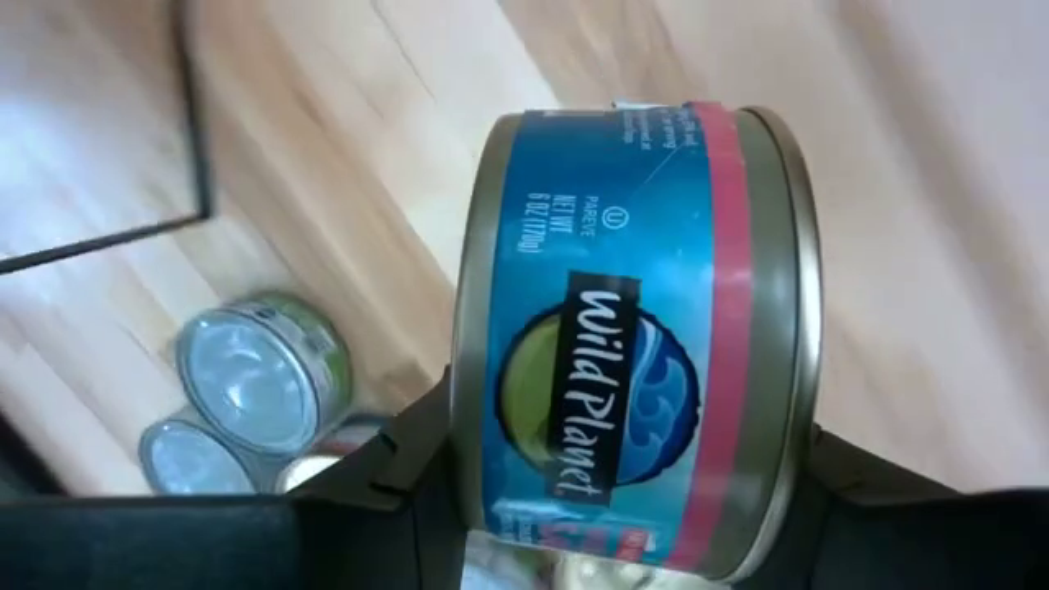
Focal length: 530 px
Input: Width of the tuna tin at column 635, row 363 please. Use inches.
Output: Approximately 1.8 inches
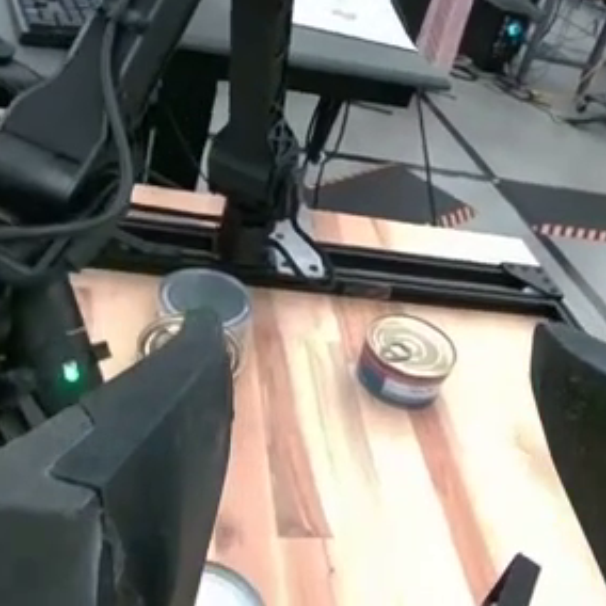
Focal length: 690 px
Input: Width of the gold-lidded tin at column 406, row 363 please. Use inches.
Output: Approximately 3.1 inches
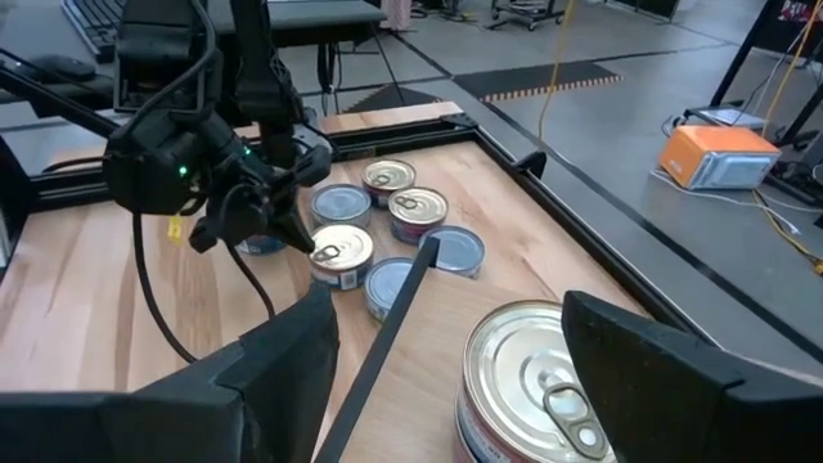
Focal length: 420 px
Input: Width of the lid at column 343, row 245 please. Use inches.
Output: Approximately 2.8 inches
